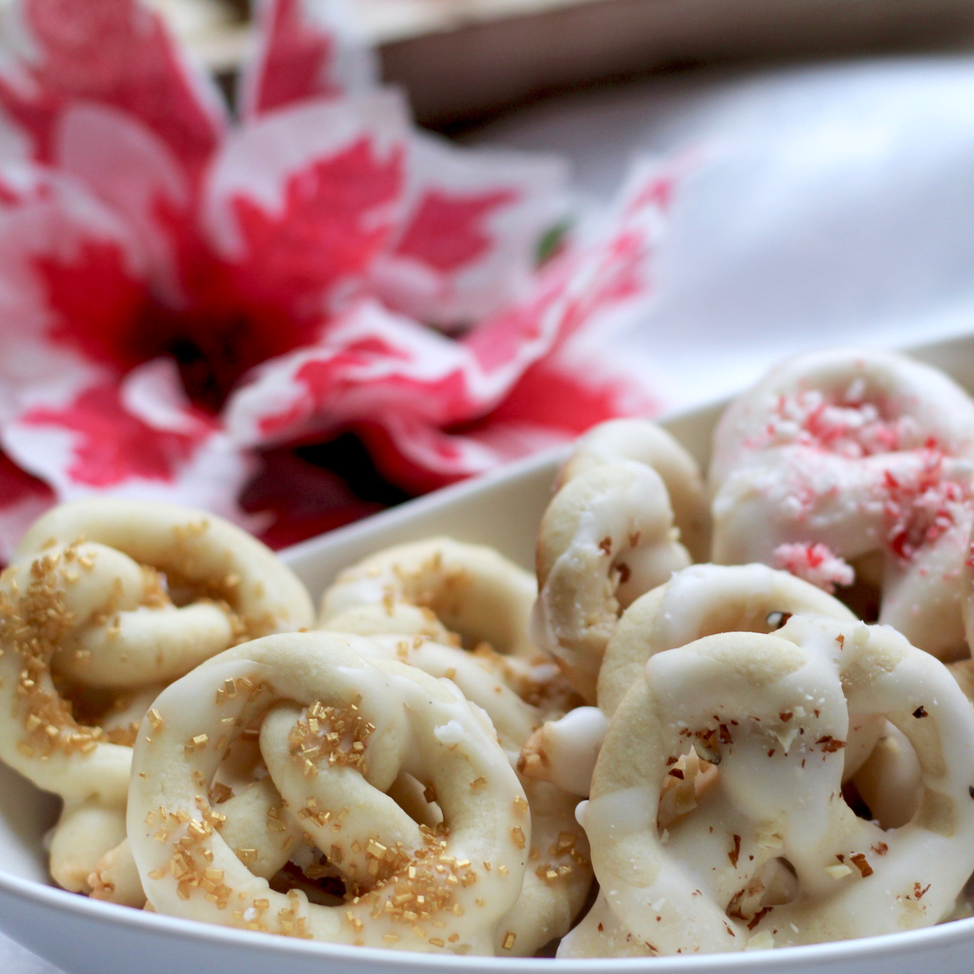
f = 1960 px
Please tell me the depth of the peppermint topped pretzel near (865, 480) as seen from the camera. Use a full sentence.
The range from the camera to the peppermint topped pretzel near (865, 480) is 0.263 m.

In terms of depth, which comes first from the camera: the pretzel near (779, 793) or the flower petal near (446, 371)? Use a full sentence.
Looking at the pretzel near (779, 793) and the flower petal near (446, 371), the camera sits closer to the pretzel.

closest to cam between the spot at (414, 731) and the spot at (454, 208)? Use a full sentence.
Of the spot at (414, 731) and the spot at (454, 208), the lower depth value goes to the spot at (414, 731).

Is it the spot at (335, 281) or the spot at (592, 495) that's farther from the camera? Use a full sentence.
Between the spot at (592, 495) and the spot at (335, 281), the one that lies farther from the camera is the spot at (335, 281).

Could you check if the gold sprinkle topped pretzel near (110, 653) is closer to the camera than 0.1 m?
nope

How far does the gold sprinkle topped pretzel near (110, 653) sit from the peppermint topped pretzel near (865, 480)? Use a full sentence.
The straight-line distance between the peppermint topped pretzel near (865, 480) and the gold sprinkle topped pretzel near (110, 653) is 0.101 m.

